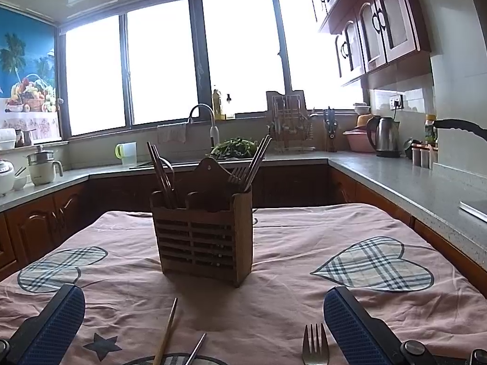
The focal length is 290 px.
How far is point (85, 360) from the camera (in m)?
0.268
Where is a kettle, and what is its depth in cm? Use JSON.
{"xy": [384, 126], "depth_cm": 132.0}
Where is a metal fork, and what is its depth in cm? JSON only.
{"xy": [314, 353], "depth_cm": 25.1}
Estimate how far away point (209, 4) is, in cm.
199.8
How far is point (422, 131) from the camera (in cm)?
115.4
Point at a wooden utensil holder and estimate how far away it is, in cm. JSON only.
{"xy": [197, 242], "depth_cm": 43.2}
